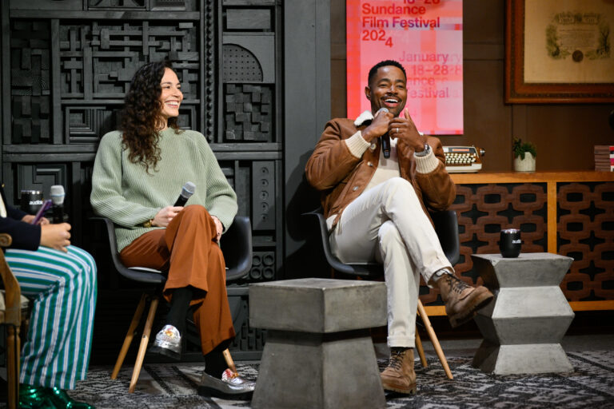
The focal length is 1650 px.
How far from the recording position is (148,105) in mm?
7953

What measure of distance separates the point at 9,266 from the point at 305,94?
325 cm

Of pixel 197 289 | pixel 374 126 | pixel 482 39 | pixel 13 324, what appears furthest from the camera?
pixel 482 39

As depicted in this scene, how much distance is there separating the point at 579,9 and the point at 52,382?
590 centimetres

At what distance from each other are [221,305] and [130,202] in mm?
1014

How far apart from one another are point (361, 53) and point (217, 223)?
306 centimetres

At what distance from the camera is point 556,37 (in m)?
10.6

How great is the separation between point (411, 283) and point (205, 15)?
230cm

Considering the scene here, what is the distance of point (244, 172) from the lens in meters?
8.71

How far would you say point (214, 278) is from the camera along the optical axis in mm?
6793

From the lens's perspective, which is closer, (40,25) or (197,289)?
(197,289)

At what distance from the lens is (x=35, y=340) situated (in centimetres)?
575

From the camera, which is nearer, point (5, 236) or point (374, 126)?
point (5, 236)

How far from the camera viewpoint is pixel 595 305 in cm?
967

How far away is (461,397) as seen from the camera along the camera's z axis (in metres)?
6.52

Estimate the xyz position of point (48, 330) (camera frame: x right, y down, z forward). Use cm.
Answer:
(-90, 44, 575)

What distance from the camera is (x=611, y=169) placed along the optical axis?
32.5 ft

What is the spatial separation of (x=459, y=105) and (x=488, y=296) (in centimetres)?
401

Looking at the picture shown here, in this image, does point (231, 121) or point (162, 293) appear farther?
point (231, 121)

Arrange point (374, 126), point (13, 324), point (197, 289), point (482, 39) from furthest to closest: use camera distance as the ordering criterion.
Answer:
point (482, 39)
point (374, 126)
point (197, 289)
point (13, 324)

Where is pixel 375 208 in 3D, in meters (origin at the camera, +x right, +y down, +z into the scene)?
(0.30, 0.02, 7.30)

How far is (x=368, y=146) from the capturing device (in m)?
7.85

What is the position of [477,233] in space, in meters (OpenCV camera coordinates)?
(0.98, 0.17, 9.41)
